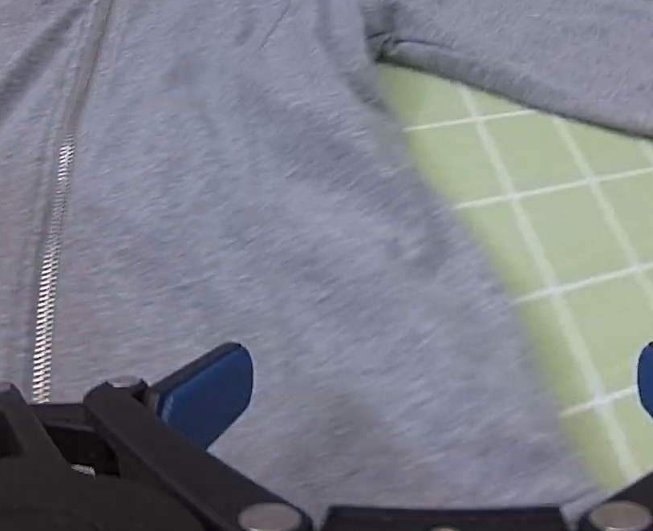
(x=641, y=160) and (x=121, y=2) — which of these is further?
(x=121, y=2)

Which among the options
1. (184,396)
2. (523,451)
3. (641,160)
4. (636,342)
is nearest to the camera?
(184,396)

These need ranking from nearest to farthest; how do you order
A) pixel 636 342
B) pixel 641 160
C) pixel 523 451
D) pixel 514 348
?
pixel 523 451
pixel 514 348
pixel 636 342
pixel 641 160

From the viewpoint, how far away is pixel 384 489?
6.26 inches

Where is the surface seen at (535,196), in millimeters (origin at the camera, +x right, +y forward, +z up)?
(86, 235, 28)

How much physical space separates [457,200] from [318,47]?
0.096m

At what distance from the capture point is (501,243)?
0.738ft

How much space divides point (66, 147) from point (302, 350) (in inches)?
6.16

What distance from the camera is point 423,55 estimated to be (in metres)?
0.273

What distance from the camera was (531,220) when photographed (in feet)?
0.753

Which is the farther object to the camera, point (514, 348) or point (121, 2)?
point (121, 2)

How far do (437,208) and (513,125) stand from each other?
0.266 ft

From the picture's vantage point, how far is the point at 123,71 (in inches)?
11.23

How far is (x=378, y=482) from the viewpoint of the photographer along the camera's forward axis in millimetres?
161

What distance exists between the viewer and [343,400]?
0.585ft

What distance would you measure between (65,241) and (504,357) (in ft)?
0.572

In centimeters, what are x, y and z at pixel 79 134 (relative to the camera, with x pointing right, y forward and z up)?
(-12.0, 26.3, 5.8)

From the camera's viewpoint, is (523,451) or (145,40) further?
(145,40)

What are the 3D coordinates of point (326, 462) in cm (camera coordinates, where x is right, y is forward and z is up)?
(-0.2, 17.0, -5.8)

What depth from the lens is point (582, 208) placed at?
0.231 metres

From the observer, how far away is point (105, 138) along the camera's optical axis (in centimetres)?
25.9

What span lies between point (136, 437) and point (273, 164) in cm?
16.7

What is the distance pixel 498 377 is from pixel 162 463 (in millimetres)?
116
